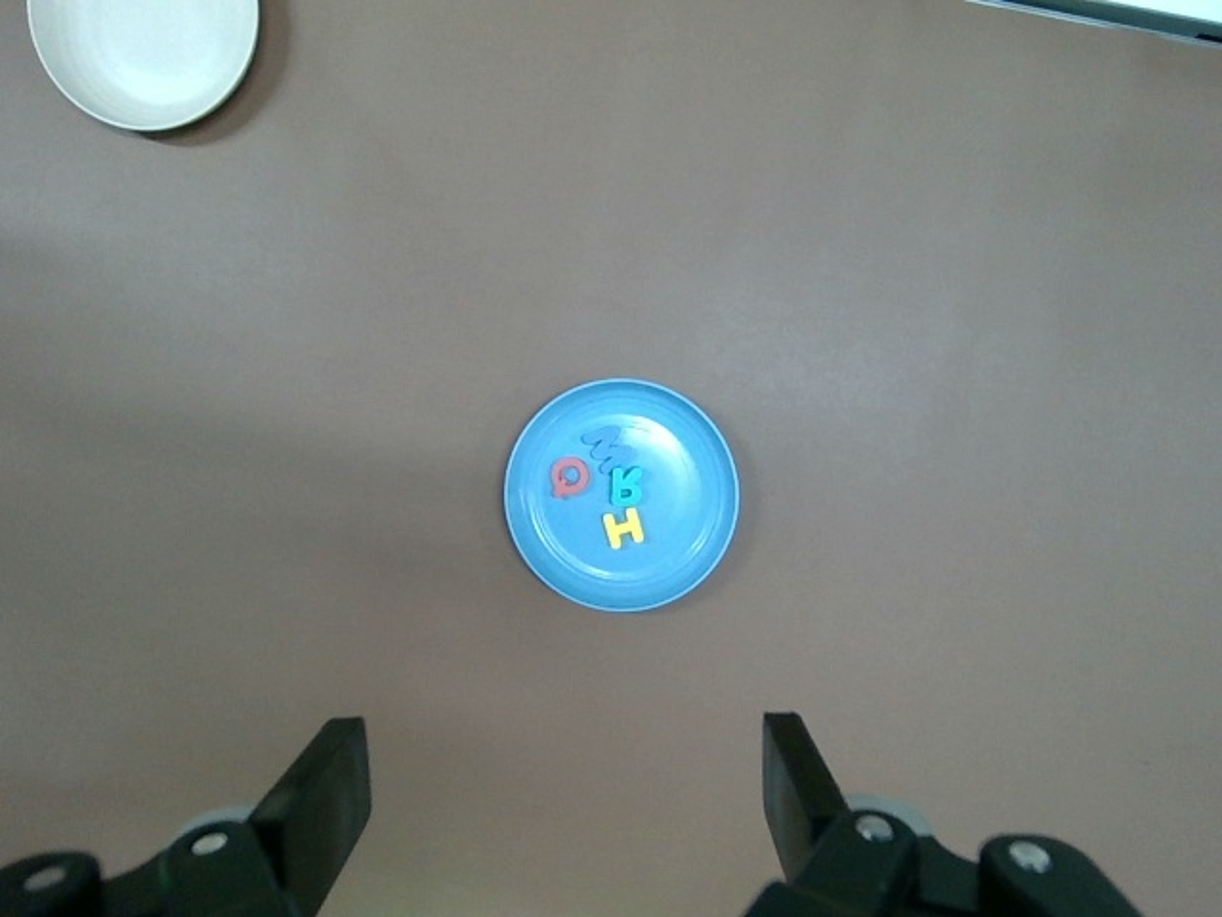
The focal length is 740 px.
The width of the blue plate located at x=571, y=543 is 199 mm.
